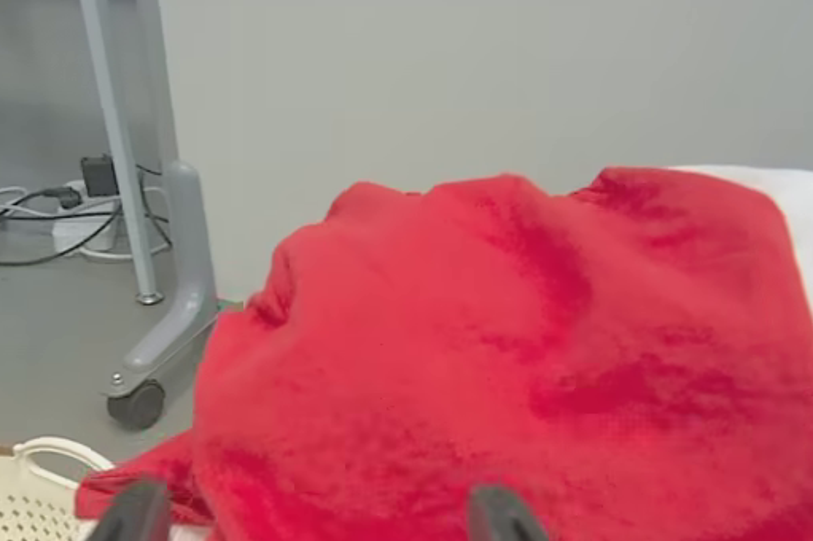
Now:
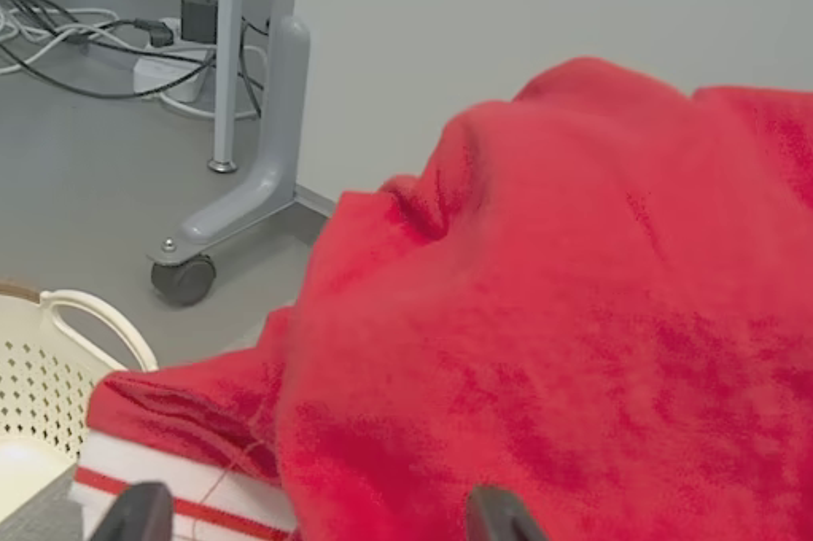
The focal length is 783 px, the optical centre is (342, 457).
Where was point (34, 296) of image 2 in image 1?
[9, 451]
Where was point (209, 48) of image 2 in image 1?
[114, 199]
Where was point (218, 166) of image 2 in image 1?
[146, 299]
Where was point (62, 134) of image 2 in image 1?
[0, 304]
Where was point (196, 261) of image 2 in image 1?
[145, 387]
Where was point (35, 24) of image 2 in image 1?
out of view
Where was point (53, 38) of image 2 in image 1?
out of view
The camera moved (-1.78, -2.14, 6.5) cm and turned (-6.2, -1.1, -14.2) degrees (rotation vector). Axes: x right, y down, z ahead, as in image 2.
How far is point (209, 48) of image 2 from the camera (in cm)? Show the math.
Same point in image 1: (114, 199)
Lens distortion: small
Corrected for the turn = (114, 199) rotated by (6.2, 1.1, 14.2) degrees = (204, 54)
Parallax in y = 54 - 48 = 6 px, too small to triangulate
Estimated depth ≈ 117.7 cm
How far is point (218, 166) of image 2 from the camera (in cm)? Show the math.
Same point in image 1: (146, 299)
Lens distortion: small
Corrected for the turn = (146, 299) rotated by (6.2, 1.1, 14.2) degrees = (212, 167)
Parallax in x = 212 - 218 = -6 px, too small to triangulate
Estimated depth ≈ 99.1 cm
